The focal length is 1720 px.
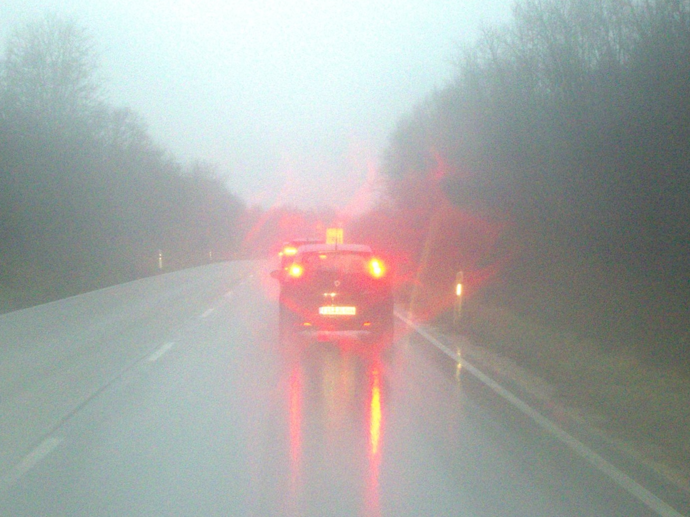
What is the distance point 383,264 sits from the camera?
2416cm

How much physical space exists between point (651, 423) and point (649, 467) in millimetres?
2028

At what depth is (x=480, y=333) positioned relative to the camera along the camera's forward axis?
30998 mm

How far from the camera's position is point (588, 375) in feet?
61.5

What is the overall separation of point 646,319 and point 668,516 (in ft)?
80.3

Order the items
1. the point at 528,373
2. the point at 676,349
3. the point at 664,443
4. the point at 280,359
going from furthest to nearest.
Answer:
the point at 676,349 → the point at 280,359 → the point at 528,373 → the point at 664,443

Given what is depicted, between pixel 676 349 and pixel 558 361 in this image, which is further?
pixel 676 349

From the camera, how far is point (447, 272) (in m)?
31.0

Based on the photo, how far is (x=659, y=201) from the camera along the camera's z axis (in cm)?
3401

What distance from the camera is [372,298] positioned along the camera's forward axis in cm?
2381

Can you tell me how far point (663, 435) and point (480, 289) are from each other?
17.2m

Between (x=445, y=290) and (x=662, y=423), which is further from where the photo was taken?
(x=445, y=290)

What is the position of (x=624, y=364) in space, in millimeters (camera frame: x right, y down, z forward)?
(3627, 1364, 22371)

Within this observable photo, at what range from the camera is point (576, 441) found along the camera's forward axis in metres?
13.2

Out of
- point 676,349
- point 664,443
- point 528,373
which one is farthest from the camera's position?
point 676,349

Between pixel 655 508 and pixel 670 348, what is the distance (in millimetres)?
23705

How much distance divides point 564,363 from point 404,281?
11.8 ft

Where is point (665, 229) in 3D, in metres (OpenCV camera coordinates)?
(6.33, -0.56, 34.08)

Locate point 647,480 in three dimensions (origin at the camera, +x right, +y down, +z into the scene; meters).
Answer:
(2.15, 1.57, 12.24)

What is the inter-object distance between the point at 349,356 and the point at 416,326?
40.0 inches

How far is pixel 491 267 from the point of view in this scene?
1221 inches

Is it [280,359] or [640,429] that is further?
[280,359]

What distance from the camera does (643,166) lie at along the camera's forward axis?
33667 millimetres
